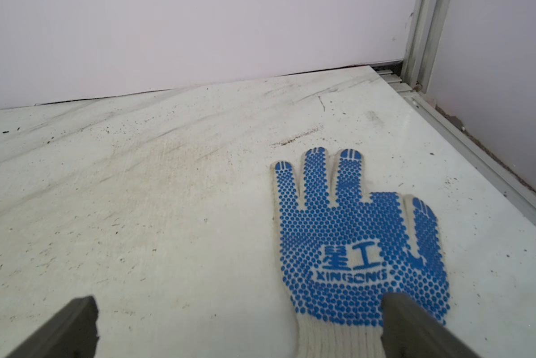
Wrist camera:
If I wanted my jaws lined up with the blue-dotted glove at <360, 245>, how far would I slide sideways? right by 0.090 m
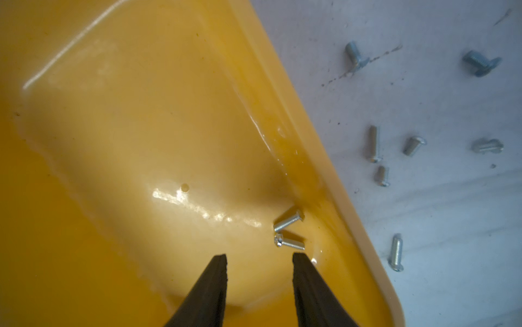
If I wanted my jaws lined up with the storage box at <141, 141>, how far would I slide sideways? left by 0.080 m
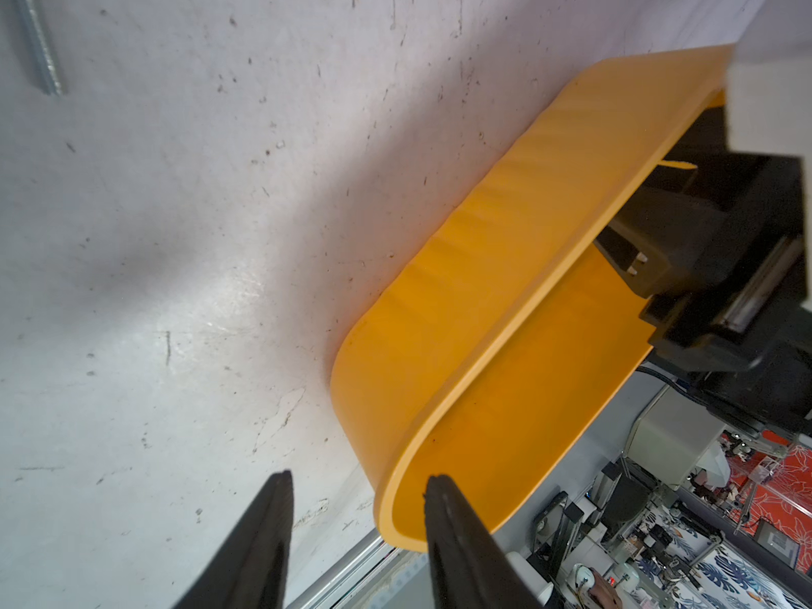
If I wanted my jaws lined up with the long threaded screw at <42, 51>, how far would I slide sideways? left by 0.069 m
